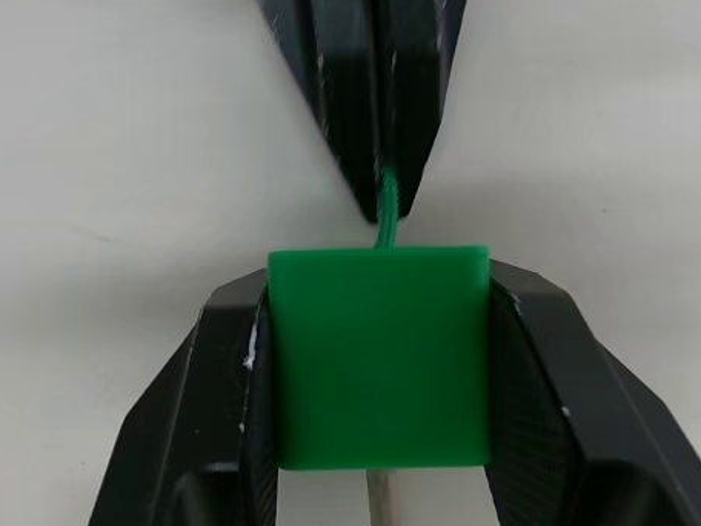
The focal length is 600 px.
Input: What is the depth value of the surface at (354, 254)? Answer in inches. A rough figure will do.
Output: 3 inches
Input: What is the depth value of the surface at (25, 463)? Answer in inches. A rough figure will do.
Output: 4 inches
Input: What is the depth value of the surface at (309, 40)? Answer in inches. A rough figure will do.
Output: 3 inches
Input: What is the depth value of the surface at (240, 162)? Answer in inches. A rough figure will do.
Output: 4 inches
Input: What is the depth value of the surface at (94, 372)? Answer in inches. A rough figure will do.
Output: 4 inches
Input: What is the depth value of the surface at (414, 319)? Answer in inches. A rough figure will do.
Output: 3 inches
